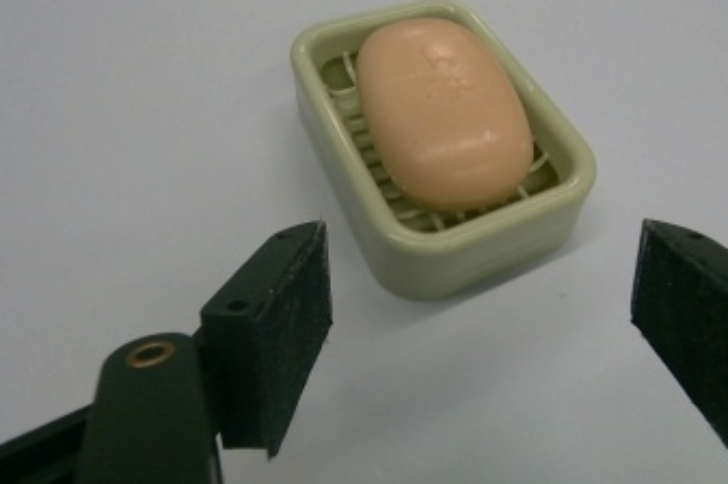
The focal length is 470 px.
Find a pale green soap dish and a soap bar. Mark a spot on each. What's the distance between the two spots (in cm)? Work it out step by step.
Pale green soap dish: at (430, 251), depth: about 14.5 cm
Soap bar: at (443, 111), depth: about 16.1 cm
Difference across the image: about 4.8 cm
Depth difference = 16.1 - 14.5 = 1.6 cm
Total distance = sqrt(difference across the image^2 + depth difference^2) = sqrt(4.8^2 + 1.6^2) = 5.1 cm
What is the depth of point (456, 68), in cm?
17.0
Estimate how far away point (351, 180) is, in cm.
15.9
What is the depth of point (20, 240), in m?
0.172
